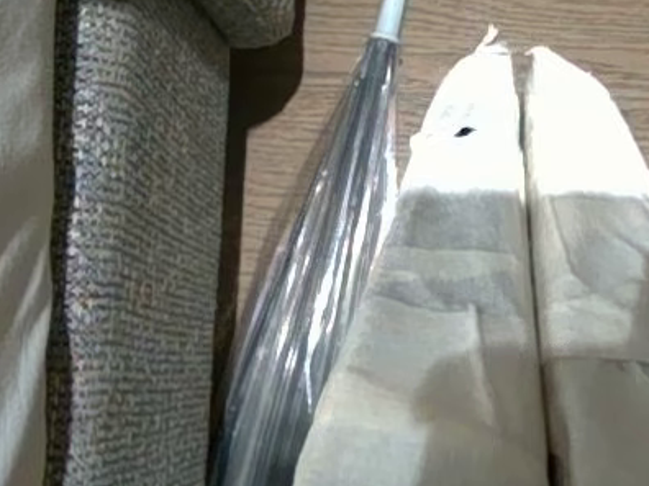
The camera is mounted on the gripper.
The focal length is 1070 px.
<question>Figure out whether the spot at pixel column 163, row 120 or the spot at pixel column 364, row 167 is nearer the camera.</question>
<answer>the spot at pixel column 163, row 120</answer>
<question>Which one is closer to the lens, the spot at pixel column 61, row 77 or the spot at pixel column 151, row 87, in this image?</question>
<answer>the spot at pixel column 61, row 77</answer>
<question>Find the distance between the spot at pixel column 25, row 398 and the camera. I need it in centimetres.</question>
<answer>30.7 centimetres</answer>
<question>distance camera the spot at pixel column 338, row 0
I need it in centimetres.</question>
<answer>67.4 centimetres</answer>
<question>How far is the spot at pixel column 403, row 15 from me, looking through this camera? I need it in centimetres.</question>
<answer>66.9 centimetres</answer>
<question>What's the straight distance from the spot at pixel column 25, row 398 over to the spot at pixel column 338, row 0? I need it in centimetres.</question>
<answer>42.6 centimetres</answer>
